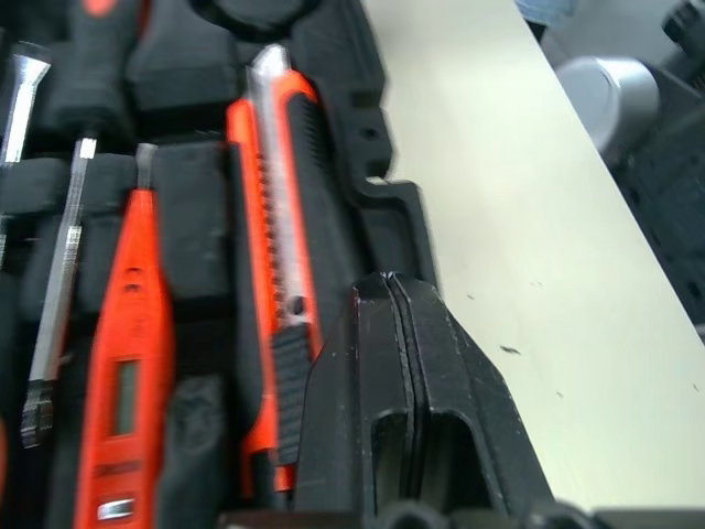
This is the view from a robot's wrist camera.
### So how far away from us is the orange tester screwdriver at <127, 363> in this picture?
Its depth is about 10.3 cm.

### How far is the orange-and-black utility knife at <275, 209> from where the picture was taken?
Roughly 12.1 cm.

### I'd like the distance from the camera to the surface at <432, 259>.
The surface at <432, 259> sits about 10.8 cm away.

